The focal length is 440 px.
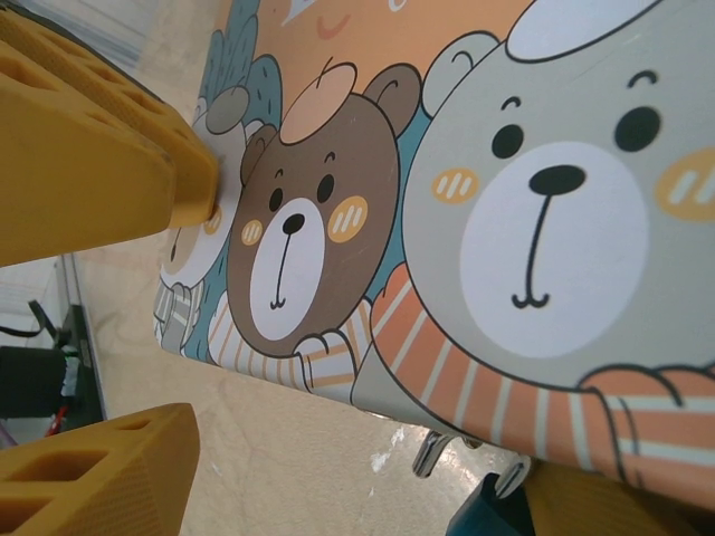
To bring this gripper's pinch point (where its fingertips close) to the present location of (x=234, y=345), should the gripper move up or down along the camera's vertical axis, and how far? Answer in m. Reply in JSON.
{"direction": "up", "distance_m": 0.021}

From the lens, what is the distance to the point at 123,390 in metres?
0.333

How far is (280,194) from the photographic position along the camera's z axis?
82mm

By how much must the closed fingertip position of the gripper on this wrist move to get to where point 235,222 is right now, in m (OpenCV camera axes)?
(-0.028, -0.045, 0.000)

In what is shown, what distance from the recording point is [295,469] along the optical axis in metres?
0.173

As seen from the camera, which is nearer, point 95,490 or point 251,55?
point 95,490

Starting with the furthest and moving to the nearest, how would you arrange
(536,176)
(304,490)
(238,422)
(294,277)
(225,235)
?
1. (238,422)
2. (304,490)
3. (225,235)
4. (294,277)
5. (536,176)

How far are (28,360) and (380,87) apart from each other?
0.443 meters

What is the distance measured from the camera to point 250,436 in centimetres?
20.0

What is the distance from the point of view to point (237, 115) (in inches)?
4.10

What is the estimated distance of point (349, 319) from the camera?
61 millimetres

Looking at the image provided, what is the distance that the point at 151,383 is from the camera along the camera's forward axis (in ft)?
0.974

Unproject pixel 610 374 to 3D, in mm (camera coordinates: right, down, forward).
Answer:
(22, 9, 37)

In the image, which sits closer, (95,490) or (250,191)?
(95,490)

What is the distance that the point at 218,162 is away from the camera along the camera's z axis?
10.7cm

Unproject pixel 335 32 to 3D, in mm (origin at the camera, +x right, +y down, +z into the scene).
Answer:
(-4, -44, 81)

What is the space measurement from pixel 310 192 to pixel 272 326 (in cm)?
2.4

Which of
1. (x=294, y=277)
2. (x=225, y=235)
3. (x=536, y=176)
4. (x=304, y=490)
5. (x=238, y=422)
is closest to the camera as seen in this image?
(x=536, y=176)

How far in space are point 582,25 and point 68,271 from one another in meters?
0.669

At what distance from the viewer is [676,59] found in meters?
0.039

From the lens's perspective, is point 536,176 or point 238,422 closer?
point 536,176

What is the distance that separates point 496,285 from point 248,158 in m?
0.068

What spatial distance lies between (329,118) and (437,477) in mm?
106

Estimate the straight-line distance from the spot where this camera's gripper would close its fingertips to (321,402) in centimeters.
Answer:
8.1

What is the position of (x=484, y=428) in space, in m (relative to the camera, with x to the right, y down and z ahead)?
(0.013, 0.016, 0.044)

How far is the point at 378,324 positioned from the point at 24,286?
763 mm

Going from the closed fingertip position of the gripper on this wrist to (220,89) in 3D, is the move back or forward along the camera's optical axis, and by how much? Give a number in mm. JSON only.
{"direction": "forward", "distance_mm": 22}
